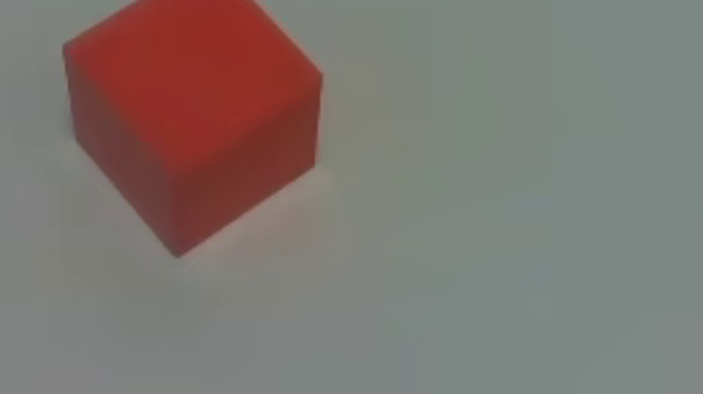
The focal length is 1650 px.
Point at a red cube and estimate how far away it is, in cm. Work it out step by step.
Location: (194, 107)
Edges: (130, 5), (261, 199)
Span in pixels = √((261 − 130)² + (199 − 5)²) = 234 px
True span ≈ 5.0 cm
Distance from the camera = focal length × true span ÷ span in pixels = 1650 × 5.0 ÷ 234 = 35.3 cm
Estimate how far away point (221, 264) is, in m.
0.352
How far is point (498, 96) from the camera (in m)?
0.382
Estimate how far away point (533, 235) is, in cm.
36.3
